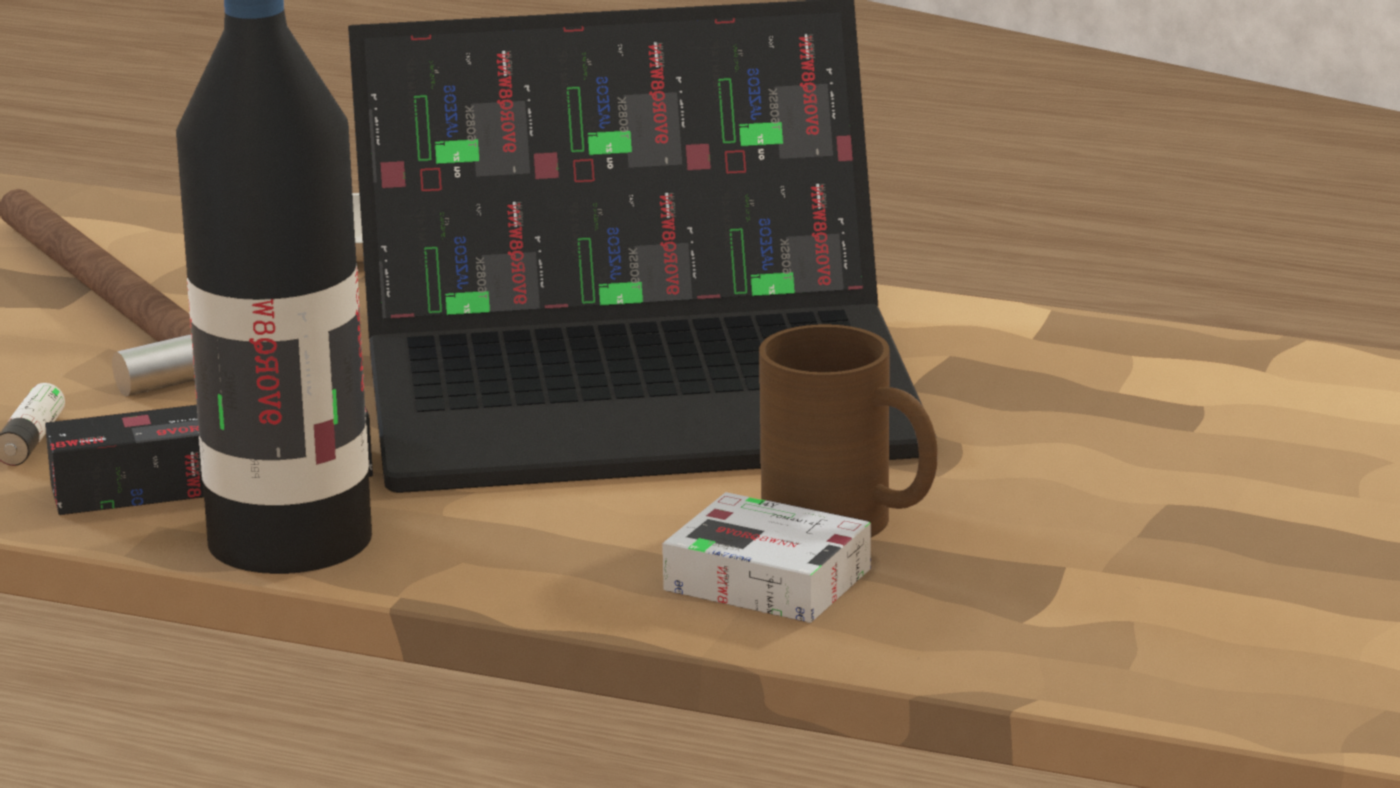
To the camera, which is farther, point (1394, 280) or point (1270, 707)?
point (1394, 280)

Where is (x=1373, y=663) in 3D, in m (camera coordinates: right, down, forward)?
(0.333, 0.133, 1.863)

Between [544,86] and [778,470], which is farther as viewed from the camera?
[544,86]

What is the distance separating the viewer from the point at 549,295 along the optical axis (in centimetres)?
226.0

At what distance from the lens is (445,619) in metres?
1.93

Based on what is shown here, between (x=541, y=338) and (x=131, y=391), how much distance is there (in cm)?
24.3

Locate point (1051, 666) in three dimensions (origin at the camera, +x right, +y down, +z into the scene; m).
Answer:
(0.174, 0.135, 1.866)

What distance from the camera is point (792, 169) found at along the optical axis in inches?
89.86

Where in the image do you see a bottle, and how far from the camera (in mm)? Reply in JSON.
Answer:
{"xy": [273, 303], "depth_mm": 1918}

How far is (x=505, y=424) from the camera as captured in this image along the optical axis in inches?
83.55

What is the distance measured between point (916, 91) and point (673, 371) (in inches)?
115.42

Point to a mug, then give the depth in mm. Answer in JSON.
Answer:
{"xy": [835, 424], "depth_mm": 1970}

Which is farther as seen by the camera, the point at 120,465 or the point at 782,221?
the point at 782,221

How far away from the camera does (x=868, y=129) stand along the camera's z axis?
4.94 meters

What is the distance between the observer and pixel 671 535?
6.603 feet

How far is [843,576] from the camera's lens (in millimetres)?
1940

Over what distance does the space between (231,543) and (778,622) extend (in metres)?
0.30

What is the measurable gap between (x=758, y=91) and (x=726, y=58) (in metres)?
0.03

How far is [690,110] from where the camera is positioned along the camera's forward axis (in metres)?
2.28
